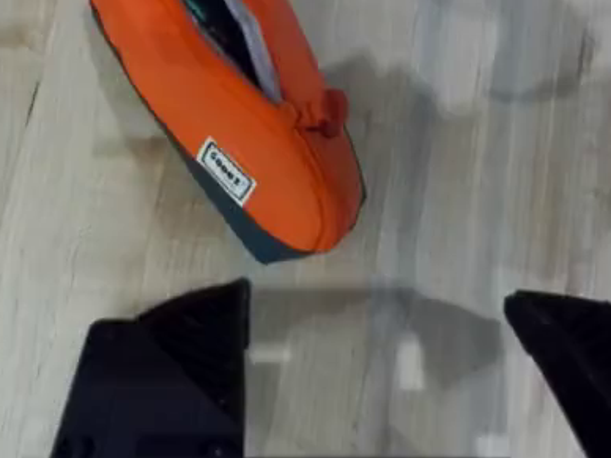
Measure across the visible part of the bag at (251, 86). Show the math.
Actual size ~ 8.8 cm
Opposite edges: (167, 133), (312, 53)
Apparent size = sqrt((312 - 167)**2 + (133 - 53)**2) = 166 px
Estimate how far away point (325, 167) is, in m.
0.275
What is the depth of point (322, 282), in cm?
34.0
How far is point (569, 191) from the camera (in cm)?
34.5
